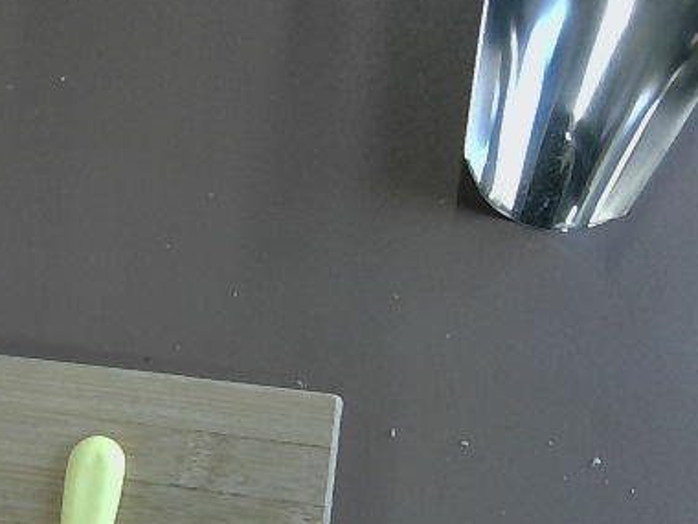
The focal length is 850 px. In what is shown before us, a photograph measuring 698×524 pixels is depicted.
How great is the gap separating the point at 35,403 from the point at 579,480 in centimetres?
21.8

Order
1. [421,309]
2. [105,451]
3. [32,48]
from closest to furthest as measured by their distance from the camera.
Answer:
[105,451], [421,309], [32,48]

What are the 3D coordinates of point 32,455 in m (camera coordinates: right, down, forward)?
(-0.126, 0.077, 0.333)

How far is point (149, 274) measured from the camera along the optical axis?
35.7cm

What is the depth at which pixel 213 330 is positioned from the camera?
352 millimetres

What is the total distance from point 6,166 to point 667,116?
0.273 metres

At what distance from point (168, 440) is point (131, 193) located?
10.6 centimetres

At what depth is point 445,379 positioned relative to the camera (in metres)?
0.343

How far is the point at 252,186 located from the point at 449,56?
10.0cm

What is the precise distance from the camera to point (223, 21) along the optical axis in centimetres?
37.1

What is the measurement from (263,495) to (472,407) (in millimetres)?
90

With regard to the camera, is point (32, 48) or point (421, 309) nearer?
point (421, 309)

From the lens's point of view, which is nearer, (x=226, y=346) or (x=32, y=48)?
(x=226, y=346)

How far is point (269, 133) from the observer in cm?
36.2

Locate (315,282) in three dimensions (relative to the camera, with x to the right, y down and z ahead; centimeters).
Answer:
(-1.4, 0.8, 35.2)

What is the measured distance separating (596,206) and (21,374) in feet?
0.780

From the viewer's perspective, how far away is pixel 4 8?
378 millimetres

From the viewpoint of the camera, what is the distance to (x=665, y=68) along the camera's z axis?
328 millimetres

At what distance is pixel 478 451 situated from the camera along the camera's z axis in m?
0.338

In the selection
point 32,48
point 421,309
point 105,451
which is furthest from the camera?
point 32,48

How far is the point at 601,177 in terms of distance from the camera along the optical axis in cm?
33.2

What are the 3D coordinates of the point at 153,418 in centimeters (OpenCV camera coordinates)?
(-7.7, 6.2, 33.2)

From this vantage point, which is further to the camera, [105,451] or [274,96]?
[274,96]
